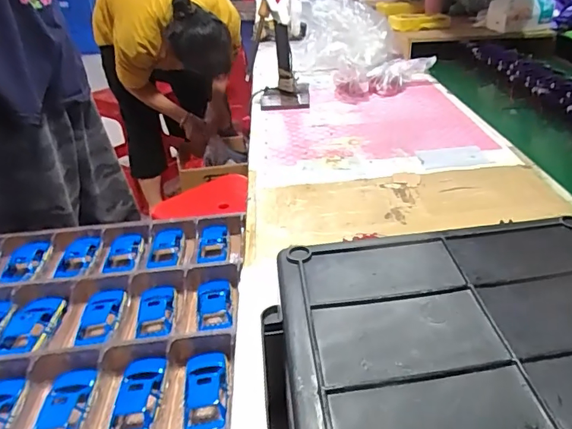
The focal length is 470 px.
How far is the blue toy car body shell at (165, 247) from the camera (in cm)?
83.7
